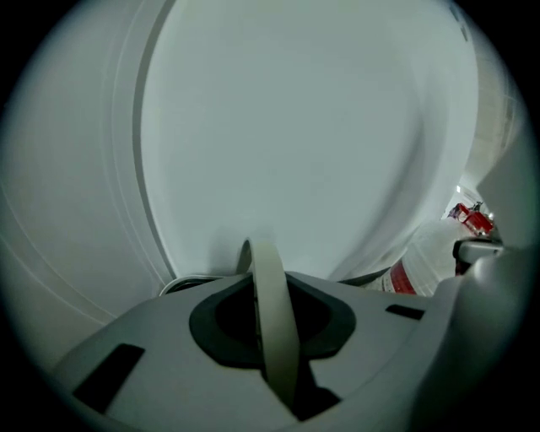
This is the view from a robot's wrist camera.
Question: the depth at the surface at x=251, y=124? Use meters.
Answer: 0.09

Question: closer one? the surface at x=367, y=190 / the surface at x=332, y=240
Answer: surface at x=367, y=190

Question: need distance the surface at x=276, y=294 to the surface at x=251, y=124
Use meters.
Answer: 0.13

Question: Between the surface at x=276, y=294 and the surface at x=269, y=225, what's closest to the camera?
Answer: surface at x=276, y=294

